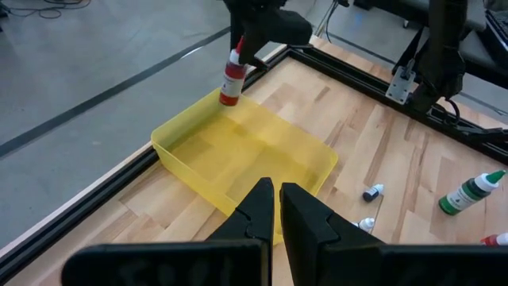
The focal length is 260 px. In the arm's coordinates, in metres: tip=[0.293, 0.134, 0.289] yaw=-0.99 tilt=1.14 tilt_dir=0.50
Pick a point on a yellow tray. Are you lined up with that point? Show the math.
Yellow tray: at (225, 146)
Going straight down, the gripper lands: below the image
Error right in the image ≈ -0.025 m
Error up in the image ≈ 0.277 m
Image right, in the arm's axes = (cos(yaw), sin(yaw)) = (cos(-0.99), sin(-0.99)) = (0.549, -0.836)
Image up, in the arm's axes = (-sin(yaw), cos(yaw)) = (0.836, 0.549)
Move = error right × image right + error up × image up = -0.025 × (0.549, -0.836) + 0.277 × (0.836, 0.549) = (0.218, 0.173) m
Target = tip + move = (0.293, 0.134) + (0.218, 0.173) = (0.511, 0.307) m
Distance to move = √(0.218² + 0.173²) = 0.278 m
Lined up (within 0.02 m)? 0.278 ≥ 0.02, so no
